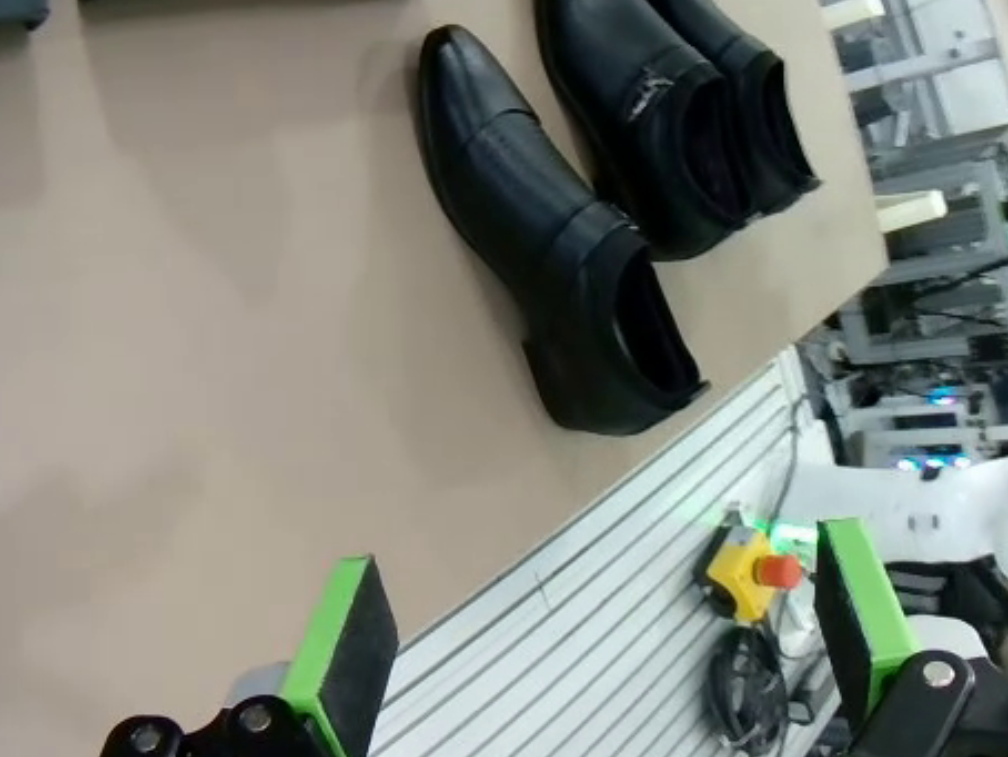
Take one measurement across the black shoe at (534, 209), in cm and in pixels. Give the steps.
Physical size ≈ 27.0 cm
Endpoints: (440, 30), (648, 424)
Apparent size = √((648 − 440)² + (424 − 30)²) = 446 px
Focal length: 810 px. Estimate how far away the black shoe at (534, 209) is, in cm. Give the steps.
Distance from the camera = focal length × physical size / apparent size = 810 × 27.0 / 446 = 49.0 cm
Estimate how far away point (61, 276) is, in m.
0.306
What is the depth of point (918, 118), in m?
3.536
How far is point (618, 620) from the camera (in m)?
0.755
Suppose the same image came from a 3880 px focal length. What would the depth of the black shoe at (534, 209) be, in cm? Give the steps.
Distance from the camera = focal length × physical size / apparent size = 3880 × 27.0 / 446 = 234.9 cm
